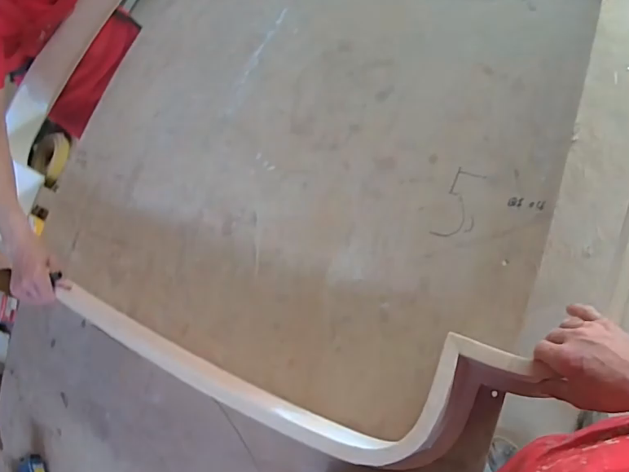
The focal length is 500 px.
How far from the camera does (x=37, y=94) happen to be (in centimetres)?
110.8

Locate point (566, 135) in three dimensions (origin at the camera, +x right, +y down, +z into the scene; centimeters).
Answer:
(36.0, -15.6, 66.0)

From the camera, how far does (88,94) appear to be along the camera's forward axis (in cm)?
118.8

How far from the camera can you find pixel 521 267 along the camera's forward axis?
0.621 m

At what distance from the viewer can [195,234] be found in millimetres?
826

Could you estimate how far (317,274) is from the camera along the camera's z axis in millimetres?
721

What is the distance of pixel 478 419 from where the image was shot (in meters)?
0.574

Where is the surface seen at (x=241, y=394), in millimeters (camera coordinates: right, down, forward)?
(-96, 186, 587)

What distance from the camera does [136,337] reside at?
678 mm

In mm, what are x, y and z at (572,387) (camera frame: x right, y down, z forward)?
(236, 143, 408)

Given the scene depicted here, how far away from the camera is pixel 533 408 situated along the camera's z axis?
3.722 feet

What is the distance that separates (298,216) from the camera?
0.766 metres
